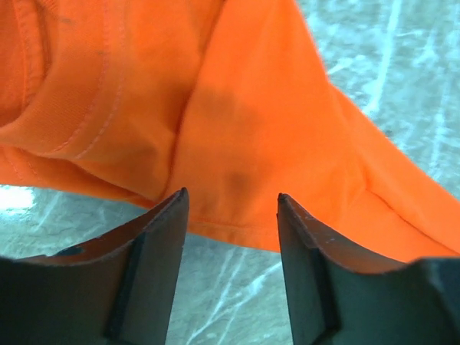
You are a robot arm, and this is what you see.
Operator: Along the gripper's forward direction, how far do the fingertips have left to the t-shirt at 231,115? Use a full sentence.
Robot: The forward offset of the t-shirt at 231,115 from the gripper's fingertips along the gripper's axis is 57 millimeters.
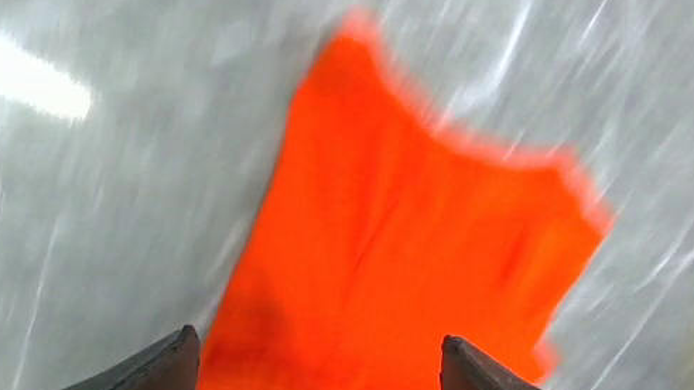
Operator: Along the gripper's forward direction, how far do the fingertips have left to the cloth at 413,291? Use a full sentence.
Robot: The forward offset of the cloth at 413,291 from the gripper's fingertips along the gripper's axis is 124 millimeters.
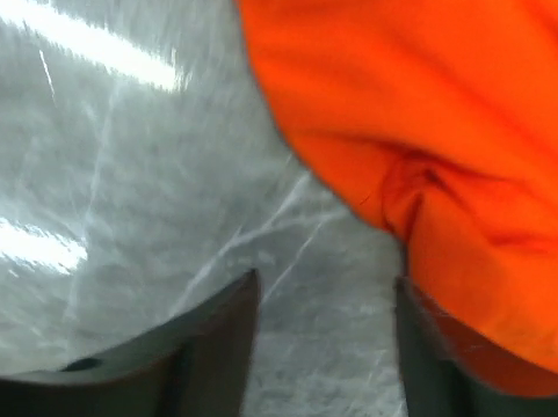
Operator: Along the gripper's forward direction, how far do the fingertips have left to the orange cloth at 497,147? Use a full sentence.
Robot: The forward offset of the orange cloth at 497,147 from the gripper's fingertips along the gripper's axis is 85 millimeters.
